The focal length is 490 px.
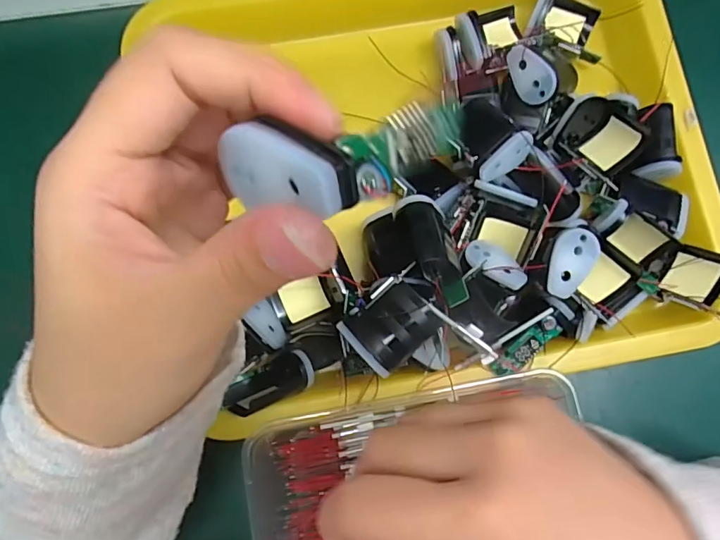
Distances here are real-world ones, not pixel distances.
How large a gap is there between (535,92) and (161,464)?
0.896ft

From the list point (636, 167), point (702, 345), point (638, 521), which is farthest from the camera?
point (636, 167)

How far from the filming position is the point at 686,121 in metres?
0.300

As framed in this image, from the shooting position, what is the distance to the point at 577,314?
26.6 cm

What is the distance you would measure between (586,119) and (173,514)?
0.948 ft

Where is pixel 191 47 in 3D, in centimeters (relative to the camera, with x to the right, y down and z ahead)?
(-3.4, -4.5, 10.1)

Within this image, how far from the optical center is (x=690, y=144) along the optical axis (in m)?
0.298

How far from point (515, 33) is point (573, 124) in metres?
0.088

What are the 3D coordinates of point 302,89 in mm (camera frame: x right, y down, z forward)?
(-12, -38, 104)

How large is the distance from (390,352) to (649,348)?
0.153m

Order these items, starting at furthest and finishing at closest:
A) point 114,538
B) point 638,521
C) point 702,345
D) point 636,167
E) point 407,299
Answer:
point 636,167 > point 702,345 > point 407,299 > point 114,538 > point 638,521

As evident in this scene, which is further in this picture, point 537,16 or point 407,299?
point 537,16

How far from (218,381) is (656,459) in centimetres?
15.8

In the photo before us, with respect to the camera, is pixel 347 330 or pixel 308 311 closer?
pixel 347 330

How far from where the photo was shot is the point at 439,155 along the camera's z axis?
310mm

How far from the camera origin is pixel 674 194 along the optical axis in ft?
0.949

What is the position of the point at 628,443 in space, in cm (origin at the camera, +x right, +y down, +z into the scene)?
(10.0, 6.5, 18.5)

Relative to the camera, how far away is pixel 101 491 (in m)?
0.146

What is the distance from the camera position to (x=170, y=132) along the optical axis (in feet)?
0.360

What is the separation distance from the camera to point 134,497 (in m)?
0.163

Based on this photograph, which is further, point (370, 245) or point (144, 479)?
point (370, 245)

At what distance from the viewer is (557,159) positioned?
0.278m

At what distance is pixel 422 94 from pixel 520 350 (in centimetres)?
16.8
